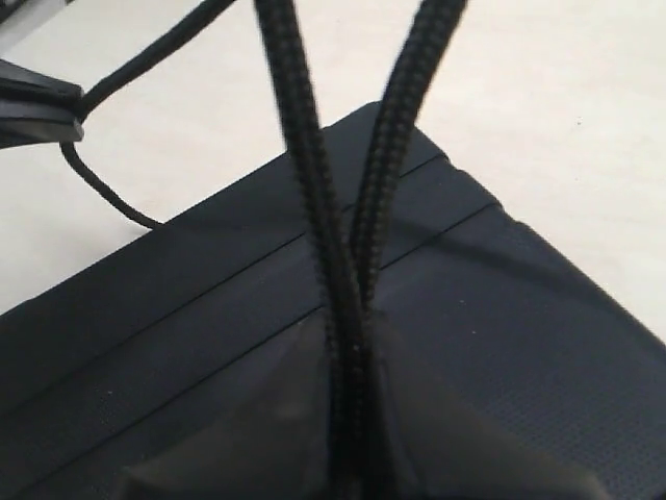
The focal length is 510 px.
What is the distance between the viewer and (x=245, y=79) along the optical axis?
16.16 inches

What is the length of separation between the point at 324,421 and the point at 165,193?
0.980ft

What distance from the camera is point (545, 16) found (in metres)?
0.362

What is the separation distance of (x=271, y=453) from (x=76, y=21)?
0.641 m

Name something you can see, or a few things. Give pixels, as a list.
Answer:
- case [187,322]

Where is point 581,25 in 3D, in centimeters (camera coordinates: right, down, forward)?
(16.6, -13.6, 34.5)

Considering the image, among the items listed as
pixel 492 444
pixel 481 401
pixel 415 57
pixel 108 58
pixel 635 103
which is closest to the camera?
pixel 492 444

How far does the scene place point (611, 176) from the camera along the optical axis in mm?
261

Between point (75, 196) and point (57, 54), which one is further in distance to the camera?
point (57, 54)

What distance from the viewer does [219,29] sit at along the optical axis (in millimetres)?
477

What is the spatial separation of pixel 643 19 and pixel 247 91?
10.87 inches

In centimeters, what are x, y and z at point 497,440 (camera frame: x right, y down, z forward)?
(2.1, 2.7, 6.6)

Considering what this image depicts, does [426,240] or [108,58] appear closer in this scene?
[426,240]

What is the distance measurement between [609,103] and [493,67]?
7.8cm

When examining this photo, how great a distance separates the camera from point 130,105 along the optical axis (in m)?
0.429

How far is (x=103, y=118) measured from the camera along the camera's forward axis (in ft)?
1.397

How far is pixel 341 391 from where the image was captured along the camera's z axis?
101 millimetres

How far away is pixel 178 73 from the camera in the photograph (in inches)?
17.46
